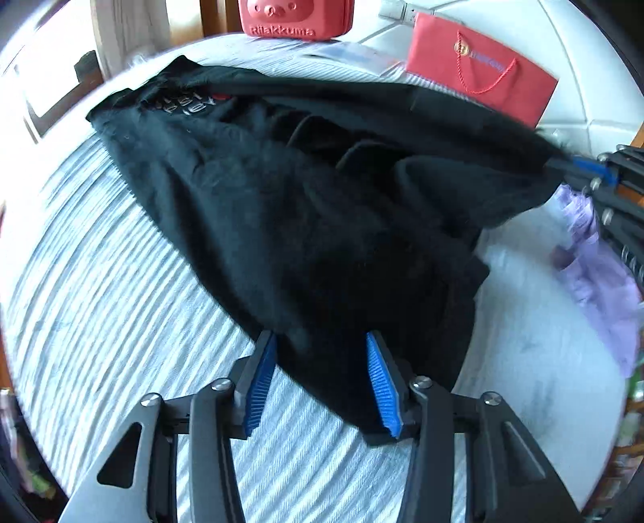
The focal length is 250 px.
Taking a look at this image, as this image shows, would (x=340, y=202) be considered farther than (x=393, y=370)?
Yes

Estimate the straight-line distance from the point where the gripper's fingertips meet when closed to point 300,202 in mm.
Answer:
80

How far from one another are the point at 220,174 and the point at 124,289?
0.109 metres

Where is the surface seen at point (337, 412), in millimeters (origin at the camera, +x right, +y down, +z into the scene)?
(9, 69, 111)

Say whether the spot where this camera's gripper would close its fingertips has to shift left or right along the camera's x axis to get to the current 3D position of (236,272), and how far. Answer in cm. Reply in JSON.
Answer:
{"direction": "left", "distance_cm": 4.5}

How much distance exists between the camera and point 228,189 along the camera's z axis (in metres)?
0.148

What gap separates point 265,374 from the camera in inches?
3.60

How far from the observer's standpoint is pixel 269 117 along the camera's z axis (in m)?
0.201

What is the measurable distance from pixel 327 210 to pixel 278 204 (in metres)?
0.029

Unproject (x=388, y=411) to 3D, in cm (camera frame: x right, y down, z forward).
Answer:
(2.3, 4.6, 7.3)

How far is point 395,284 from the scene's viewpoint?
0.420ft

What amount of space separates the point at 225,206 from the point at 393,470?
0.185m

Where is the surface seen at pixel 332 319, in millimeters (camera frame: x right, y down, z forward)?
(6, 22, 120)

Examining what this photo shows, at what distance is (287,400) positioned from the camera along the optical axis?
11.9 cm

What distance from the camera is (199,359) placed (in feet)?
0.413

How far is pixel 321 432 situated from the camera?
4.41 inches

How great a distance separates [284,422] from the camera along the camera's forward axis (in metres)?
0.114

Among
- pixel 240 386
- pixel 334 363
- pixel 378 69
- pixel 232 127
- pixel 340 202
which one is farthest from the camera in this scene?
pixel 378 69

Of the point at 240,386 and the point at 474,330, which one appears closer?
the point at 240,386

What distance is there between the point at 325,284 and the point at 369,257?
0.028 m

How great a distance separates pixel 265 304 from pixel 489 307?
0.150 m

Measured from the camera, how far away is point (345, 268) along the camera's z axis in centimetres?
12.7

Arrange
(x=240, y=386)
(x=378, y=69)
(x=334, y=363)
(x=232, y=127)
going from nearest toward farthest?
1. (x=240, y=386)
2. (x=334, y=363)
3. (x=232, y=127)
4. (x=378, y=69)

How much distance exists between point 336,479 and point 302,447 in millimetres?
27

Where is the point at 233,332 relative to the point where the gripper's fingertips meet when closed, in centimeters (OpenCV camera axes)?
(-4.9, -0.2, 0.4)

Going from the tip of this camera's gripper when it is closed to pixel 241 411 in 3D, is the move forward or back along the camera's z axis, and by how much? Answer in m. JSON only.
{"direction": "back", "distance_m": 0.065}

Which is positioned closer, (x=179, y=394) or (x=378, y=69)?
(x=179, y=394)
